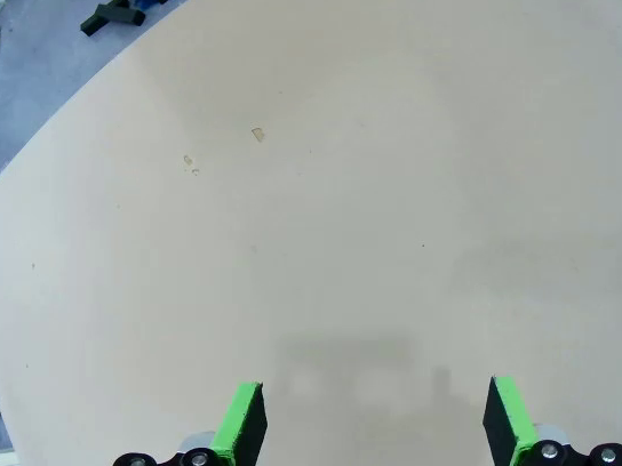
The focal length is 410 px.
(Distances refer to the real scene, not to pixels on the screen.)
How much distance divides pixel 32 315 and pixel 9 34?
9.434 feet

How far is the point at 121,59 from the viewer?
1.152 ft

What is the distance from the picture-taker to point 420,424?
21.9cm

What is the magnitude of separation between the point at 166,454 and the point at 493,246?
0.859 feet

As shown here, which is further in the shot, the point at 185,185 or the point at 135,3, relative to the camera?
the point at 135,3

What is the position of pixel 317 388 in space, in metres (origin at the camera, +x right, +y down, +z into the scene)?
(0.004, 0.095, 0.240)

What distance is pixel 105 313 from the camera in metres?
0.292

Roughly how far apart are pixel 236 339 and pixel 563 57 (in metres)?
0.305

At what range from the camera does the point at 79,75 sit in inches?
65.07

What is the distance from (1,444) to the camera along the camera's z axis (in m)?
1.388

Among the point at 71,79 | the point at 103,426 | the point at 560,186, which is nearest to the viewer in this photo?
the point at 560,186

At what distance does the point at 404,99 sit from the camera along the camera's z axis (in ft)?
0.872

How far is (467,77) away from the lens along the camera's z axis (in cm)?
25.8

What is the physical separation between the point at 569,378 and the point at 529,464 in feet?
0.534

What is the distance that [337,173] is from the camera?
26.6cm

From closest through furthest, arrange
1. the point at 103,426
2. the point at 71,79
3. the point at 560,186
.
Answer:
the point at 560,186 < the point at 103,426 < the point at 71,79

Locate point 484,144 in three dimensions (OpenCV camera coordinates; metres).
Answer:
(0.111, -0.058, 0.245)

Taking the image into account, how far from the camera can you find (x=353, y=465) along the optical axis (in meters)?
0.223

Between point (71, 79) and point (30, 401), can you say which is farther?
point (71, 79)

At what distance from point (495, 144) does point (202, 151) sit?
8.10 inches

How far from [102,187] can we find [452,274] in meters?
0.281

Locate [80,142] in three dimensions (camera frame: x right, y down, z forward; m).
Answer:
(-0.215, -0.088, 0.341)

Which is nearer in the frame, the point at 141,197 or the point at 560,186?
the point at 560,186
